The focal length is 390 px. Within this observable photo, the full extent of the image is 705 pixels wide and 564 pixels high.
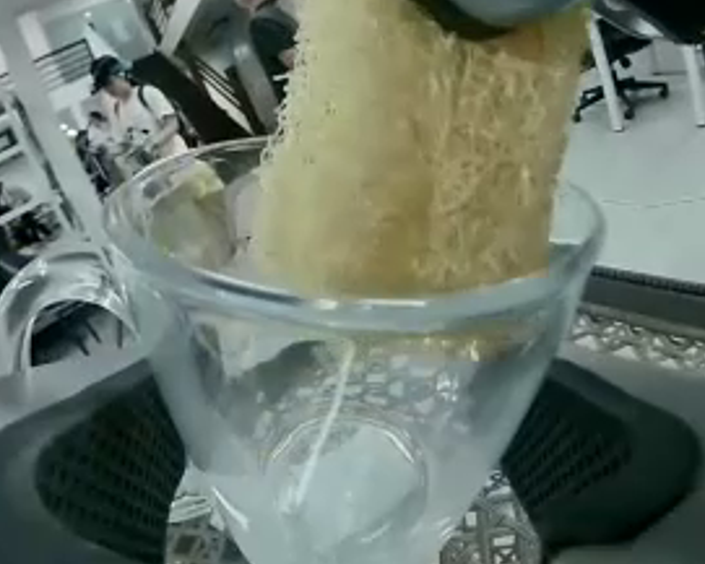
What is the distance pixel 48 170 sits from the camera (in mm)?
2666

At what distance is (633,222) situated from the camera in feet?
4.557

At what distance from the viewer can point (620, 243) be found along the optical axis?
1356 mm

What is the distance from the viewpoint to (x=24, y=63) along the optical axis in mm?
2256

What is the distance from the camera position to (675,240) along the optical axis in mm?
1216

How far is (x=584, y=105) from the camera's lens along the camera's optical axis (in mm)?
2281

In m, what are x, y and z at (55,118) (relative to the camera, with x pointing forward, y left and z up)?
(2.539, 2.458, 1.179)

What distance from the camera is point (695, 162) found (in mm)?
1433

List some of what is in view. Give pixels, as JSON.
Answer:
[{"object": "loop handle", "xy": [40, 302]}, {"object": "loofah", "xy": [417, 115]}, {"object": "cup", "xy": [336, 385]}]

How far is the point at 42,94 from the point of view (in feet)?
7.946
